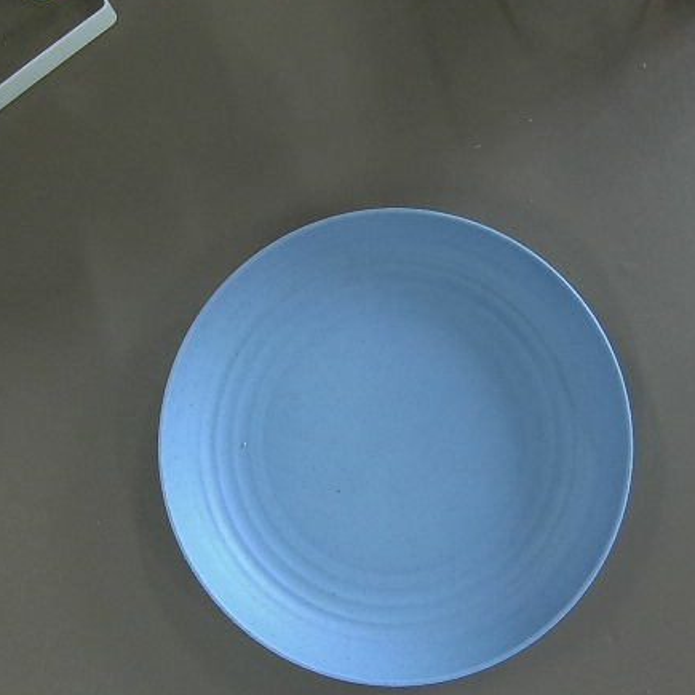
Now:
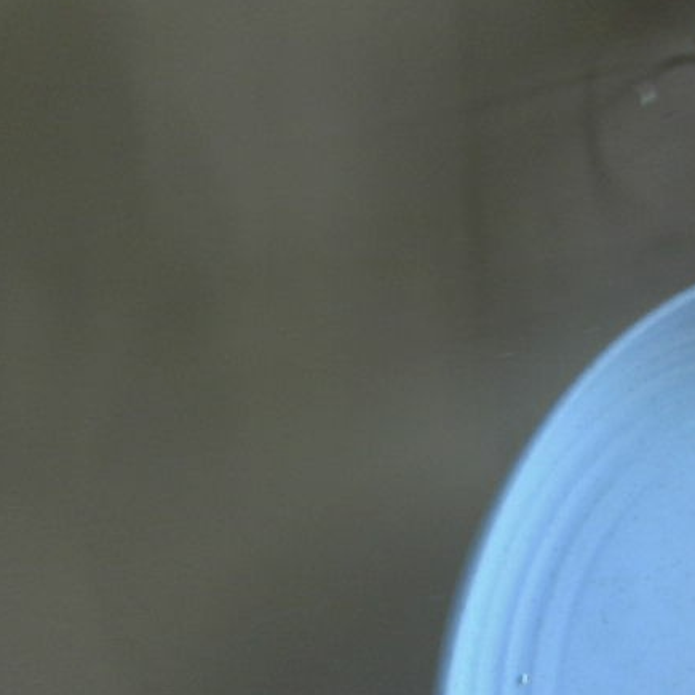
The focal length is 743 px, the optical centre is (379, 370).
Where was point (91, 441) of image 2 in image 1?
[198, 264]
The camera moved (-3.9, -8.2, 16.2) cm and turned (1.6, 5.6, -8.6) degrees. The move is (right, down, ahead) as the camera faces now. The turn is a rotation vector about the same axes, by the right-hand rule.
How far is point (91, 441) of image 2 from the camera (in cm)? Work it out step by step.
Match in image 1: (198, 264)
Lens distortion: small
With the camera's turn undone = (198, 264) rotated by (-1.6, -5.6, 8.6) degrees = (137, 250)
Parallax in y = 250 - 441 = -191 px
Pixels from centre = 250 - 370 = -120 px
Depth = (focal length * move down - pixels from centre * move ahead) / parallax = (743 * (-8.2) - (-120) * 16.2) / (-191) = (-6092.6 - (-1944)) / (-191) = -4148.6 / (-191) = 21.7 cm
